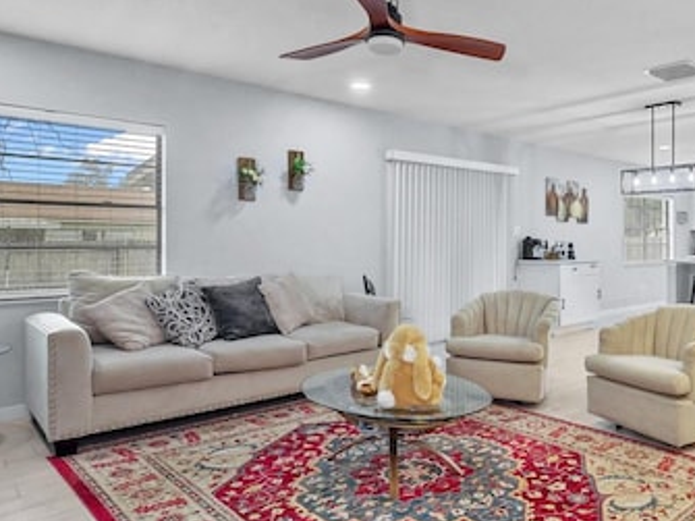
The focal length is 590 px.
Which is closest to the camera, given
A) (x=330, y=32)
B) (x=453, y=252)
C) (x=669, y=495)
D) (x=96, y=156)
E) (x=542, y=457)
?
(x=669, y=495)

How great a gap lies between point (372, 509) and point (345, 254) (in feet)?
11.1

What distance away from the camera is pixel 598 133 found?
666 centimetres

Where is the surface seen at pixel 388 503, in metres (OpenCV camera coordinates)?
(0.20, 1.09, 2.67)

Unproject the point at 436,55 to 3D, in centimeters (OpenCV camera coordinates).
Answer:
(66, -149, 421)

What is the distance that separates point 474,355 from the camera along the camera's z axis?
423cm

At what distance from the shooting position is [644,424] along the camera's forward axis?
3.20 meters

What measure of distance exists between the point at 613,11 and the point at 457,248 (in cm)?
371

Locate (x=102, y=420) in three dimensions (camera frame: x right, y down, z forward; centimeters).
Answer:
(-135, 91, 372)

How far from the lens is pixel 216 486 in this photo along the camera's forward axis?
3047 millimetres

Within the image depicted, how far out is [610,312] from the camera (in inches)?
324

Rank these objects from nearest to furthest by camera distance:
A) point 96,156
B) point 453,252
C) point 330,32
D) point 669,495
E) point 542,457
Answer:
point 669,495 → point 542,457 → point 330,32 → point 96,156 → point 453,252

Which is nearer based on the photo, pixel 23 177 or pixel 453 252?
pixel 23 177

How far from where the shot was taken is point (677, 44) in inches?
143

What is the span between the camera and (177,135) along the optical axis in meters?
4.99

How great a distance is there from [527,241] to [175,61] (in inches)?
182

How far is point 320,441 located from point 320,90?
3.12m

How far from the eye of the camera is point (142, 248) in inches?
195

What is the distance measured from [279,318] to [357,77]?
204 centimetres

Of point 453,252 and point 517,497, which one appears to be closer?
point 517,497

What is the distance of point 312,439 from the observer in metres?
3.63

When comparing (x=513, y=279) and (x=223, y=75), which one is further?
(x=513, y=279)

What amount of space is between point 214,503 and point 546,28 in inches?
128
